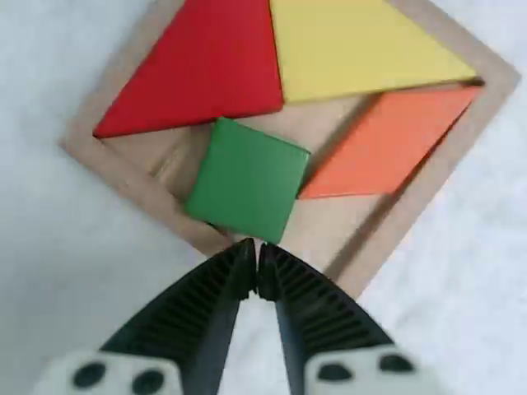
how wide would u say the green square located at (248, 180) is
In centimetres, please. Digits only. 3.6
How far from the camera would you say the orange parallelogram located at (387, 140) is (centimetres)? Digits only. 13.3
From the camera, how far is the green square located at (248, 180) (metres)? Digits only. 0.134
